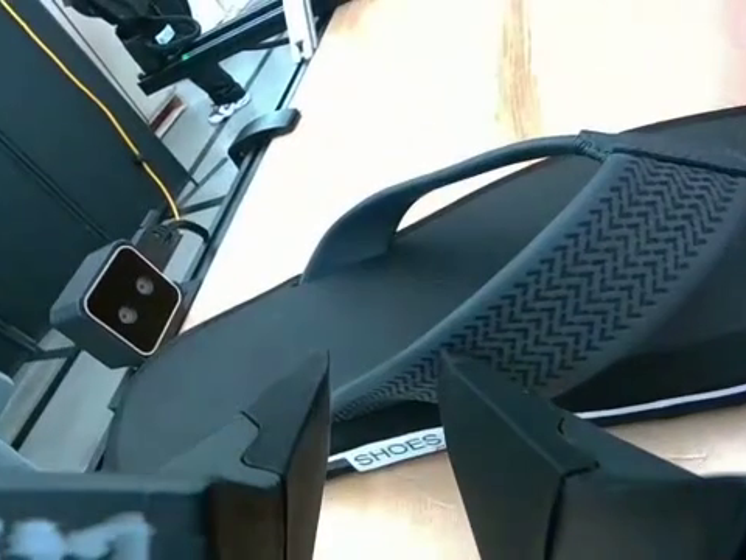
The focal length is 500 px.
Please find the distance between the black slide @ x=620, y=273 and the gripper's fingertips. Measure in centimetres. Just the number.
5.5
